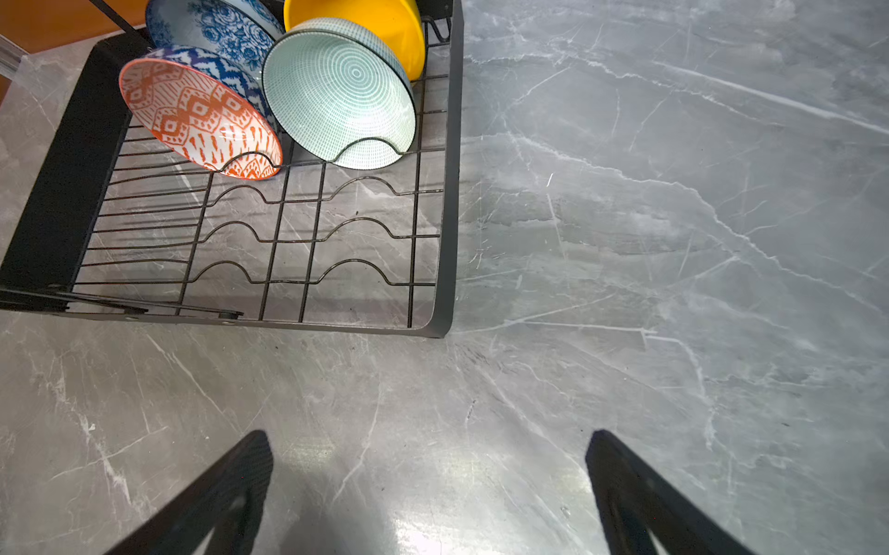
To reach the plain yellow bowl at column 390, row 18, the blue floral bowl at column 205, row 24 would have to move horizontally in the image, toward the right.
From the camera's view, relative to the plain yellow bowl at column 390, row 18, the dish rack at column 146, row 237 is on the left.
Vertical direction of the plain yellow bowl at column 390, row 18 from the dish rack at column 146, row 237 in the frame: up
